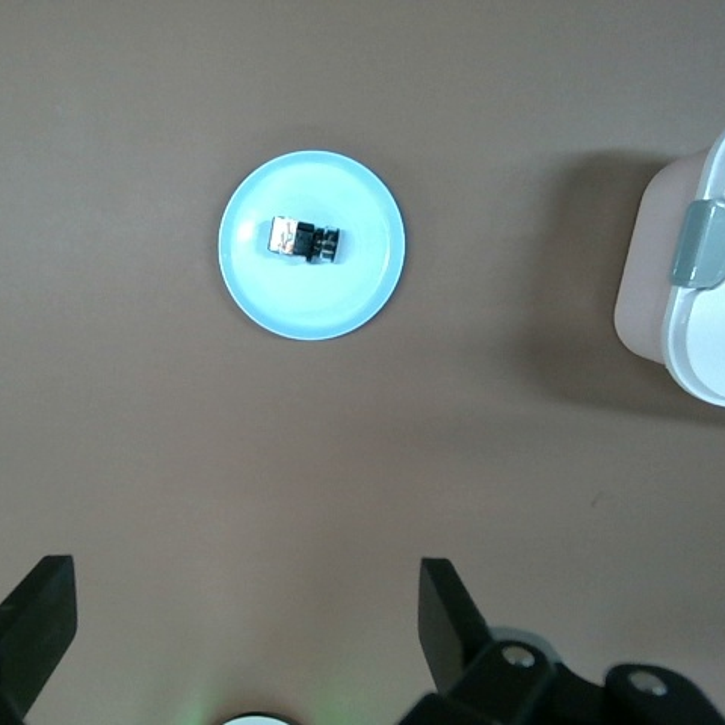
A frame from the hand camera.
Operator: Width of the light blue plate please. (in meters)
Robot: Approx. 0.185 metres
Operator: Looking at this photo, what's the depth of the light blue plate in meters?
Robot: Approx. 0.607 metres
